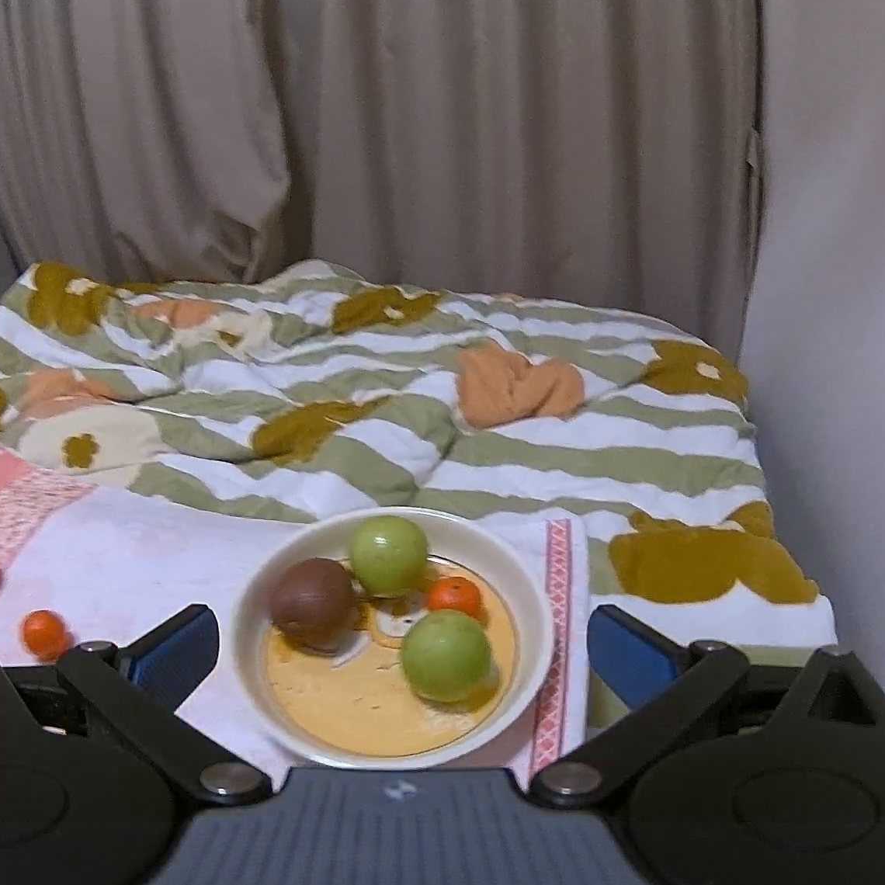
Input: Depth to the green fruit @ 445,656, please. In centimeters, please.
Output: Roughly 30.6 cm from the viewpoint.
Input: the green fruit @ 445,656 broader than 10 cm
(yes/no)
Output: No.
